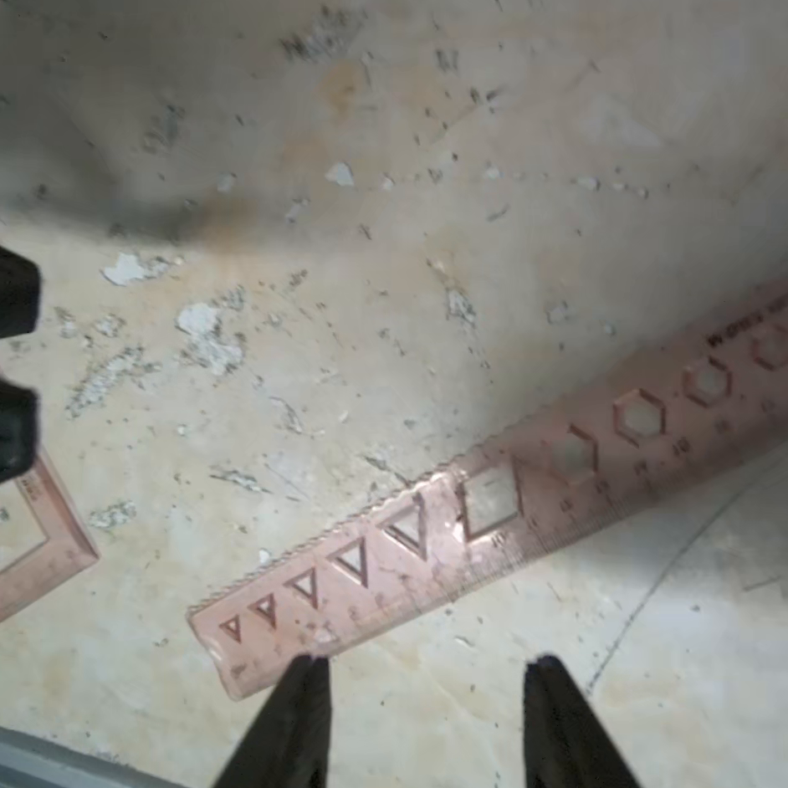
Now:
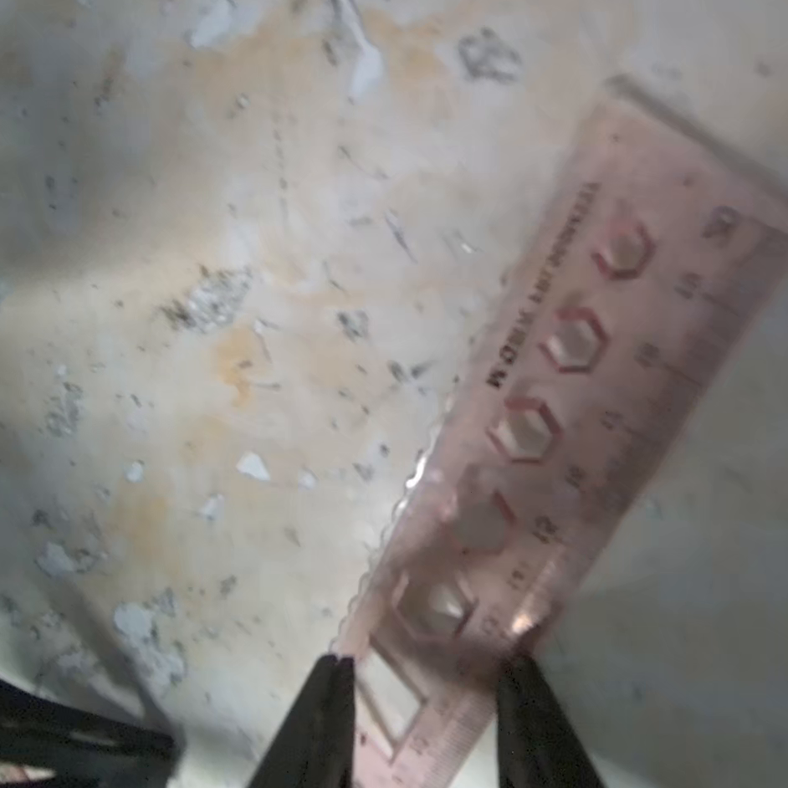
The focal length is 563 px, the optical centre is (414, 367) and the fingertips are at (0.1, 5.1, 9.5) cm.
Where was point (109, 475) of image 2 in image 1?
[198, 187]
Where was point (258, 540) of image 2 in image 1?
[335, 238]
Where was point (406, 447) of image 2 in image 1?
[474, 156]
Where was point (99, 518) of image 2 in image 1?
[181, 226]
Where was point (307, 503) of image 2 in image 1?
[384, 204]
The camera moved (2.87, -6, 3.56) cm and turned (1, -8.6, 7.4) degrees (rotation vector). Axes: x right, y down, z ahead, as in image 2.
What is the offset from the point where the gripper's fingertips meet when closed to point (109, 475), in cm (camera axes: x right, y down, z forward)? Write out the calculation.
In image 1: (198, 187)
Lens distortion: small, but non-square pixels can throw off triangulation
Estimated depth ≈ 12.8 cm
Right of the camera ≈ -7.0 cm
Down from the camera ≈ 2.3 cm
From the fingertips = (right, down, depth) − fingertips = (-7.0, 2.3, 12.8) − (0.1, 5.1, 9.5) = (-7.1, -2.8, 3.3) cm
Between the fingers? no
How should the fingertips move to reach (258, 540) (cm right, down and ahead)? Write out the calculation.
In image 1: (335, 238)
Lens distortion: small
Corrected for the turn = (335, 238) rotated by (-1, 8.6, -7.4) degrees = (405, 255)
Parallax in y = 255 − 540 = -285 px
Pixels from centre = 255 − 367 = -112 px
Depth = (focal length × move down − pixels from centre × move ahead) ÷ parallax = (563 × (-6) − (-112) × 3.56) ÷ (-285) = (-3378 − (-398.72)) ÷ (-285) = -2979.28 ÷ (-285) = 10.5 cm
Right of the camera ≈ -2.9 cm
Down from the camera ≈ 3.0 cm
From the fingertips = (right, down, depth) − fingertips = (-2.9, 3.0, 10.5) − (0.1, 5.1, 9.5) = (-3.0, -2.1, 1.0) cm
Between the fingers? no
